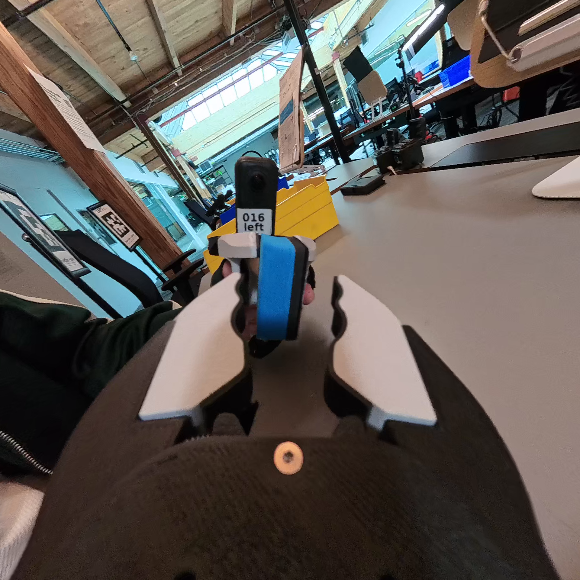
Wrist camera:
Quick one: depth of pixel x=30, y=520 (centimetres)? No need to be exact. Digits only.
20
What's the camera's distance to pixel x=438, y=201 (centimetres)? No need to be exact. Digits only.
38
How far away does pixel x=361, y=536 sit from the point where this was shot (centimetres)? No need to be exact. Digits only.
4
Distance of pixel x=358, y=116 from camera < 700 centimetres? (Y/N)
Y
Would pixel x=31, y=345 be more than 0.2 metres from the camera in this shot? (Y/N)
Y
